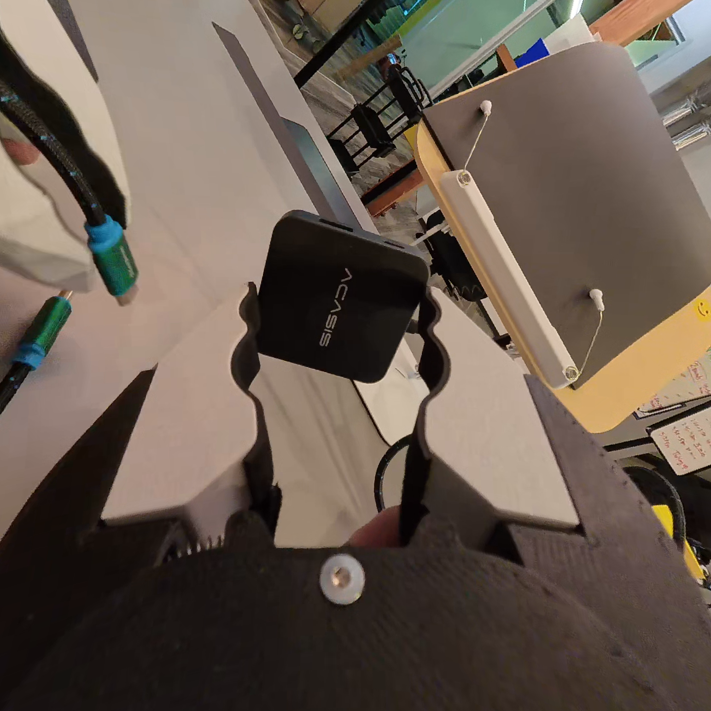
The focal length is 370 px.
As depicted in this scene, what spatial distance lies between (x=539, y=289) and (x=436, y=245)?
1.602 metres

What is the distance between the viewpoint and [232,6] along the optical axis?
51.2cm

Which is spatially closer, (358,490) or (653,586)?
(653,586)

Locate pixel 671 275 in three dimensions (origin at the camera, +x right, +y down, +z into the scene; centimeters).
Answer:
(32.4, -8.5, 39.1)

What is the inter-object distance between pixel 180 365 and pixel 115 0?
1.419 feet

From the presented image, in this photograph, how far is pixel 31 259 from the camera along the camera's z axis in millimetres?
115

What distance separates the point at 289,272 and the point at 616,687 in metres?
0.125

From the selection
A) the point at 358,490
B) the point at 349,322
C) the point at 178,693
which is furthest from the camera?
the point at 358,490

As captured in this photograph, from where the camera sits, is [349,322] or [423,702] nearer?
[423,702]

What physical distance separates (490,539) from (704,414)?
1.762 m

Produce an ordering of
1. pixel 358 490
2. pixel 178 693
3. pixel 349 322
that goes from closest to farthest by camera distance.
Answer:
pixel 178 693, pixel 349 322, pixel 358 490

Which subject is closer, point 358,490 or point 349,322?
point 349,322

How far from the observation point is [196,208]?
29.2 centimetres

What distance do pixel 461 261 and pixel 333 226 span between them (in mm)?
1977

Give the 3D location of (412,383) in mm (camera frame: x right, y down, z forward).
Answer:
(71, 32, 481)

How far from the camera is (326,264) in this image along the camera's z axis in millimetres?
134

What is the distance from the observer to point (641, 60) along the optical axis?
3.003 m

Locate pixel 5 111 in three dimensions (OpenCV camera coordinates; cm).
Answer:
(-10.0, -7.0, 9.6)

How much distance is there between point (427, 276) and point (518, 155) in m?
0.284

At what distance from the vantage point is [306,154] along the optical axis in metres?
0.518

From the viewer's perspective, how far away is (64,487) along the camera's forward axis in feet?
0.212

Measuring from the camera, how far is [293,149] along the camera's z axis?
48.5 cm

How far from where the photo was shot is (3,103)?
0.093 m
